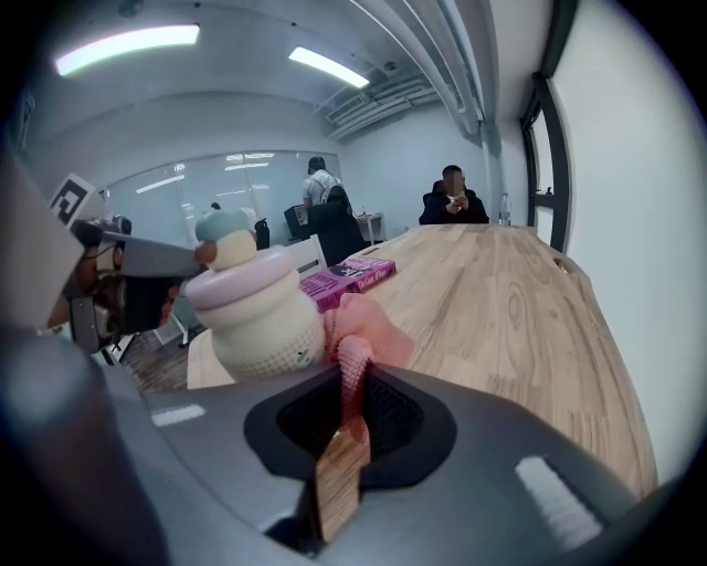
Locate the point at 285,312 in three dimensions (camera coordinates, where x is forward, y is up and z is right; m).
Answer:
(0.083, -0.017, -0.037)

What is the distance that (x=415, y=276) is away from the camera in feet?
1.31

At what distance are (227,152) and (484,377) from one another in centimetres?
346.1

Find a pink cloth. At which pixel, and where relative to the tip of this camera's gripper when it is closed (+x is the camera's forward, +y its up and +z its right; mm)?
(358, 325), offset (13, 20, 9)

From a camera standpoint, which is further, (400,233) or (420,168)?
(400,233)

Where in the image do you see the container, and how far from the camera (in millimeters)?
[260, 311], 71 millimeters

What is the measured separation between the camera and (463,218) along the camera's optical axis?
1.13 m

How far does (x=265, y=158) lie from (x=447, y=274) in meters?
3.39

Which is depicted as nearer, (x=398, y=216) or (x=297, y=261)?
(x=297, y=261)

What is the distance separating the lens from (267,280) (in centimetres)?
7.3

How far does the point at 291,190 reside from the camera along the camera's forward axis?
110.86 inches

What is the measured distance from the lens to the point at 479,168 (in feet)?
6.58

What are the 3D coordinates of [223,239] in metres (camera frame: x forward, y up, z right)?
(0.069, 0.021, -0.066)

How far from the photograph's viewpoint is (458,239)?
64.7cm

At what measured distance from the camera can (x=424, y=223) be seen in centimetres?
133.4

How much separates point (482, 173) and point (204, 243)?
335.0cm

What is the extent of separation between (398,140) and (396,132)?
0.20 meters

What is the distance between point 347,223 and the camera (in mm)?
1312

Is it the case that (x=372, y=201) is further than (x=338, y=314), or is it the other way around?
(x=372, y=201)
